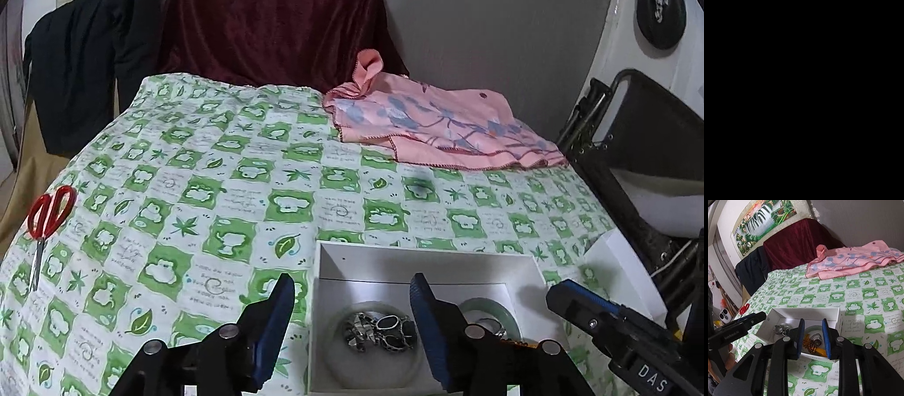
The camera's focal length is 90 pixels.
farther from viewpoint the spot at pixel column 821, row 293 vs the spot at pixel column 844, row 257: spot at pixel column 844, row 257
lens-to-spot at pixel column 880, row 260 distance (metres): 0.255
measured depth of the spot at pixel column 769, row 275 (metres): 0.697
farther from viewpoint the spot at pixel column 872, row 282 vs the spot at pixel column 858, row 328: spot at pixel column 872, row 282
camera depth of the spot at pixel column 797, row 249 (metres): 0.515
